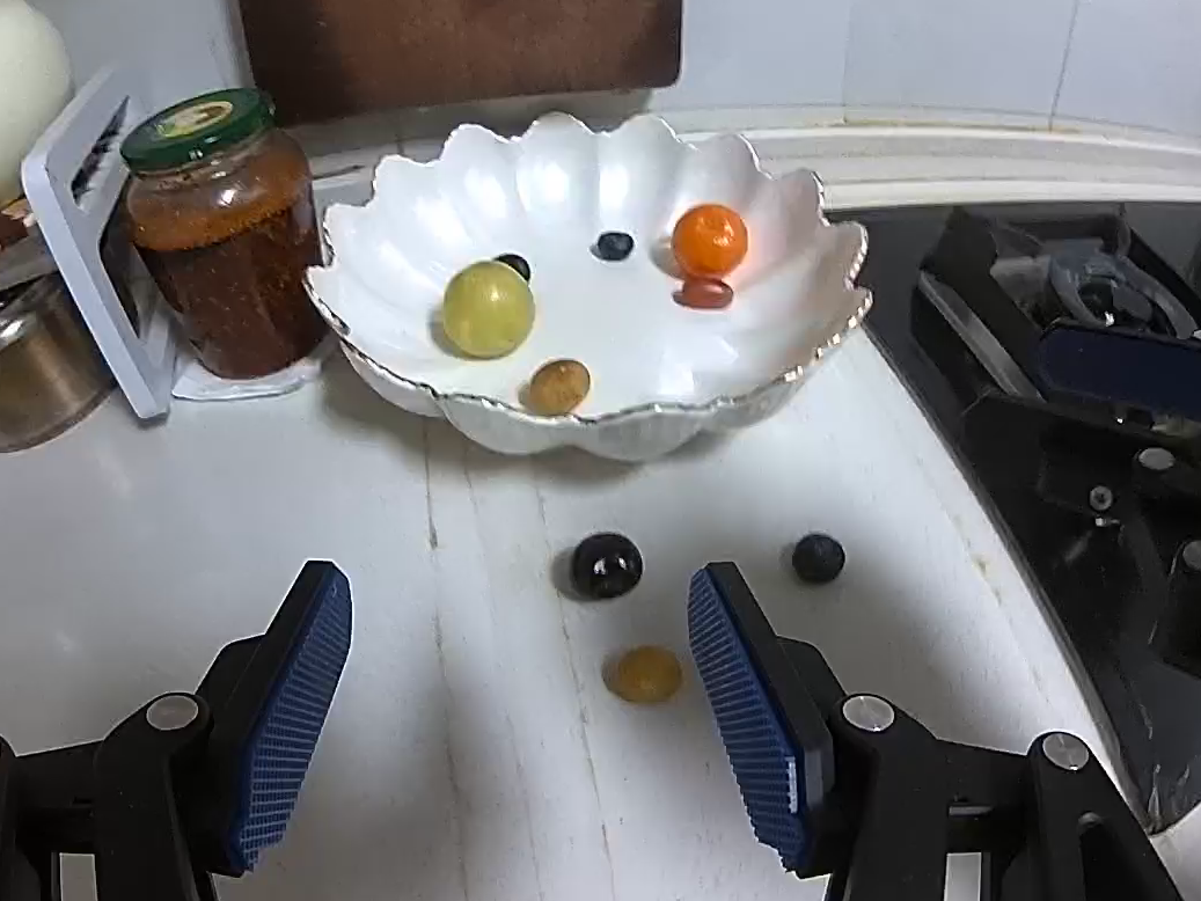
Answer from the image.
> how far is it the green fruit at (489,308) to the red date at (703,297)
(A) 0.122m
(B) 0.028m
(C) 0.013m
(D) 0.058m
A
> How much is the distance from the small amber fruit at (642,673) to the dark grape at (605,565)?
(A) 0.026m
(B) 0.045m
B
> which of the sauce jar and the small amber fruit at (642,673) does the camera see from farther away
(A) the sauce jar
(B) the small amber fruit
A
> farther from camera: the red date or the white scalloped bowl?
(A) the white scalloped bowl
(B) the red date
B
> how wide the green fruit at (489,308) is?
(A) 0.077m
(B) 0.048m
B
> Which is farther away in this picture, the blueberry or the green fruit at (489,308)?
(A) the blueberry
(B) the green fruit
B
